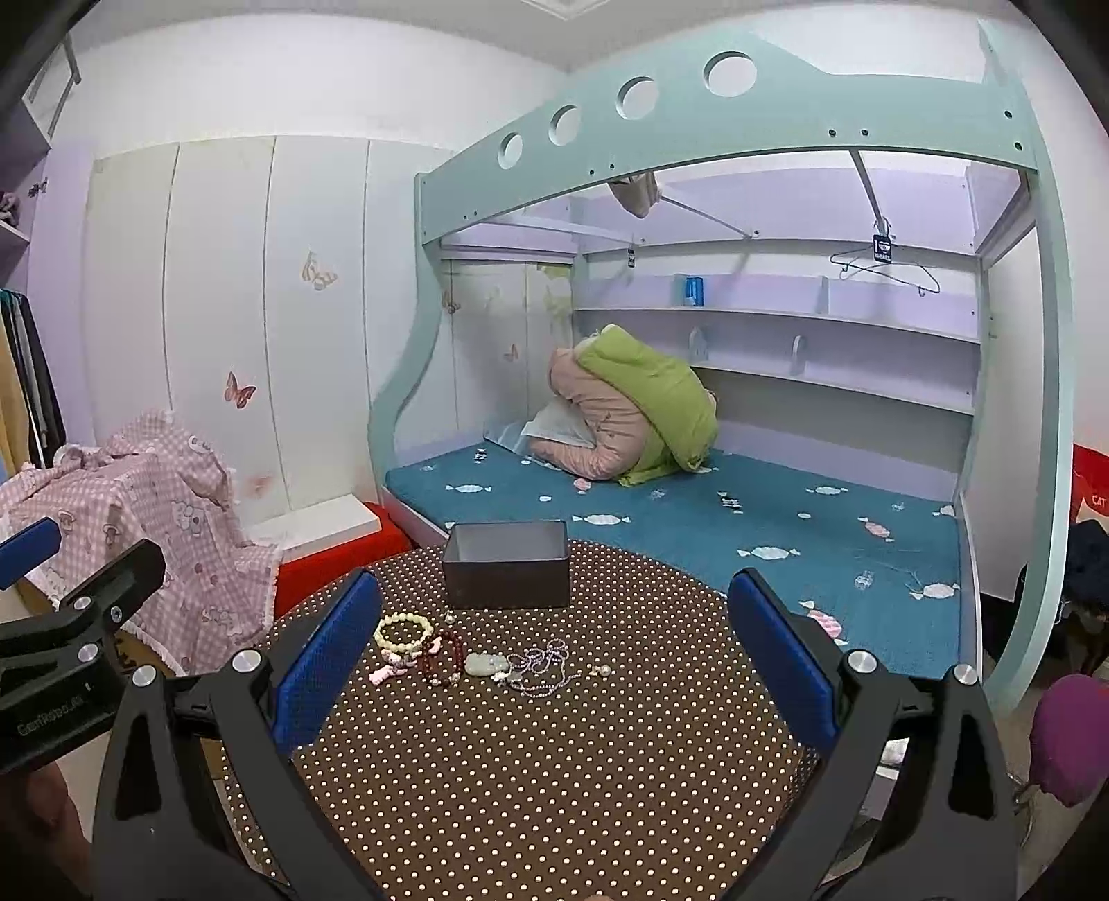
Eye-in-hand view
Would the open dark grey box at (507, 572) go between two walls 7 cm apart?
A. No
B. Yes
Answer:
A.
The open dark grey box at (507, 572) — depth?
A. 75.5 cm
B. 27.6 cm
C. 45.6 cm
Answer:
C.
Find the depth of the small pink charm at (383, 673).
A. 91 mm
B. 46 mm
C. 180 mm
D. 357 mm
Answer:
D.
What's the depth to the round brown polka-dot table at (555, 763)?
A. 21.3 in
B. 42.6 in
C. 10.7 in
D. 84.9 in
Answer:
C.
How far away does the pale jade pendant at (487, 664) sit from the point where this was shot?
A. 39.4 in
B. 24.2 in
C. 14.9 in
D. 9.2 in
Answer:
C.
